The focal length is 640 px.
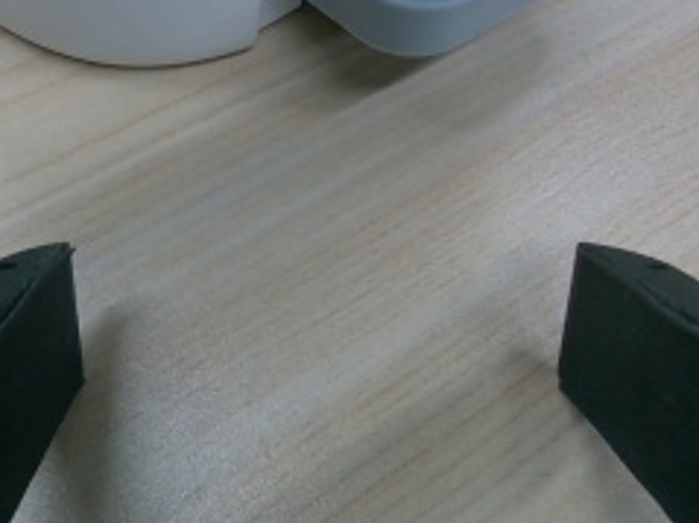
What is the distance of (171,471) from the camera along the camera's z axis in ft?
0.34

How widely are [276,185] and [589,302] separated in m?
0.06

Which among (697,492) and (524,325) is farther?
(524,325)

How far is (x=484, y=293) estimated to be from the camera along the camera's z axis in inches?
4.94

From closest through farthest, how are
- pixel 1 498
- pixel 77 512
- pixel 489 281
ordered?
pixel 1 498, pixel 77 512, pixel 489 281

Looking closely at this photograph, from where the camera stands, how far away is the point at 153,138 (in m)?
0.13

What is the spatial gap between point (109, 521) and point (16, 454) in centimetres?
3.5

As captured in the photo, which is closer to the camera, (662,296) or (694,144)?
(662,296)

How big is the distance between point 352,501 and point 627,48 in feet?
0.42

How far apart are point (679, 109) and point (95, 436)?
0.473 feet

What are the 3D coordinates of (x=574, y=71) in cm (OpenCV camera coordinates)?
(5.3, -4.5, 15.5)

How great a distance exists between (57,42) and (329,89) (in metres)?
0.06

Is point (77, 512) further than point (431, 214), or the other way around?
point (431, 214)

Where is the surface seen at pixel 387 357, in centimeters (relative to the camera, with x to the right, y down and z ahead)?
(0.6, 1.7, 11.7)

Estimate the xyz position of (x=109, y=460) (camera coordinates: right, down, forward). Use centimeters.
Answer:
(-4.0, 3.3, 10.2)

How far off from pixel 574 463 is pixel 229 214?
0.08 m

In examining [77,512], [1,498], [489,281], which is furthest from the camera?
[489,281]

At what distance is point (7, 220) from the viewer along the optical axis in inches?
4.63

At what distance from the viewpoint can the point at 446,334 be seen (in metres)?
0.12

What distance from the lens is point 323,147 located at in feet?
0.45

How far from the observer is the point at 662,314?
0.08m

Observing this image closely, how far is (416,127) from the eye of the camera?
14.2cm

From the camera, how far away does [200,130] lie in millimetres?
134
